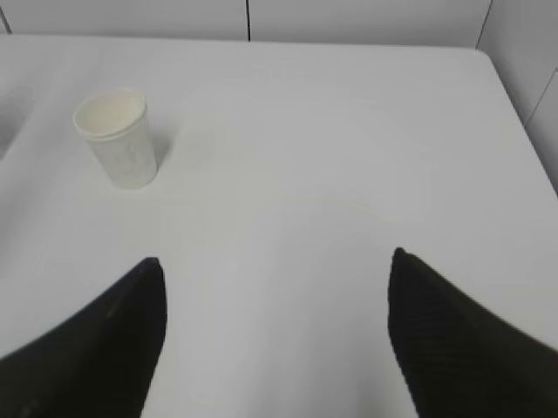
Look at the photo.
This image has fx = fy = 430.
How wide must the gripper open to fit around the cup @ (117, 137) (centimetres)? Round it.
6 centimetres.
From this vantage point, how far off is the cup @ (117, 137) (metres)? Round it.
0.43 metres.
